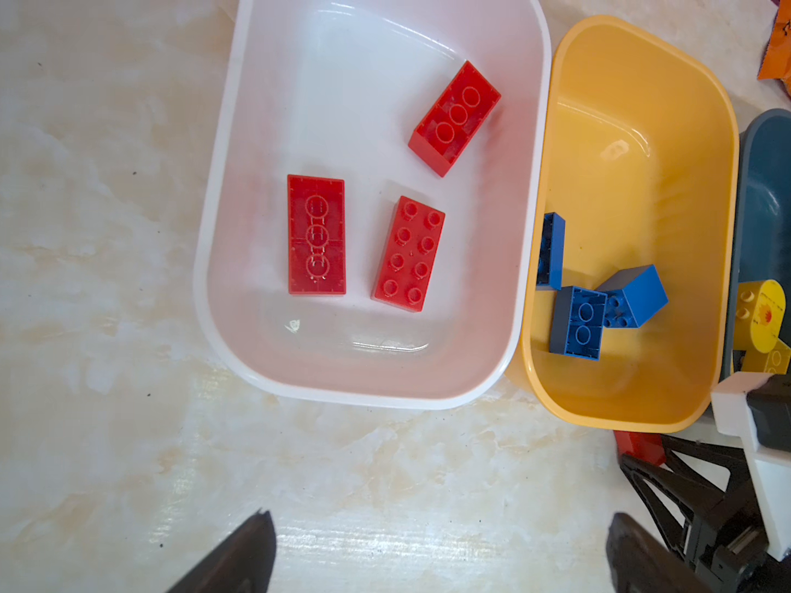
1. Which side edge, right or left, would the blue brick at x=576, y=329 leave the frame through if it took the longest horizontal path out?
left
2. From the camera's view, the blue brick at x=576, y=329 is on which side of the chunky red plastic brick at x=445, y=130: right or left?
right
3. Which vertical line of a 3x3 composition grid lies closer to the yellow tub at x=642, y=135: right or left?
right
